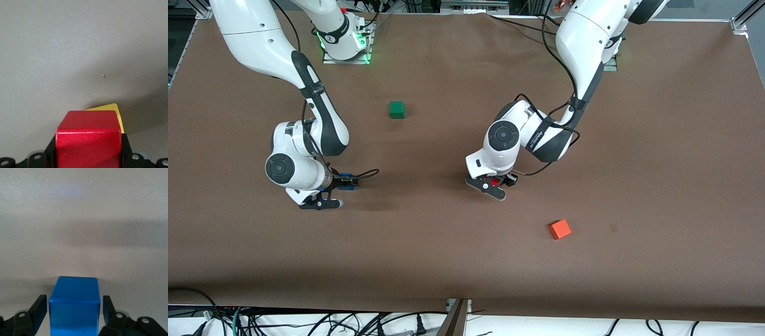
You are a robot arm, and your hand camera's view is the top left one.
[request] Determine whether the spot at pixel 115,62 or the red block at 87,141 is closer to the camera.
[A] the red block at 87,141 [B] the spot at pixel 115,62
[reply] [A]
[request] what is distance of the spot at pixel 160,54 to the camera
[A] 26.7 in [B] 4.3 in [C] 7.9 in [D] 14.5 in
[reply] [C]
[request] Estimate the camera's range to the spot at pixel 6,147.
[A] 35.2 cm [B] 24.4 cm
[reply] [B]
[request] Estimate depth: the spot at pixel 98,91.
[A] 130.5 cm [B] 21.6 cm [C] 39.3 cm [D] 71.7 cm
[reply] [B]
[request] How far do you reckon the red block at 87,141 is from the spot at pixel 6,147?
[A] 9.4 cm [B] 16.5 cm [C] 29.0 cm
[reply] [B]
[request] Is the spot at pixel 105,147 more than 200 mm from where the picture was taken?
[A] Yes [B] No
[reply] [B]
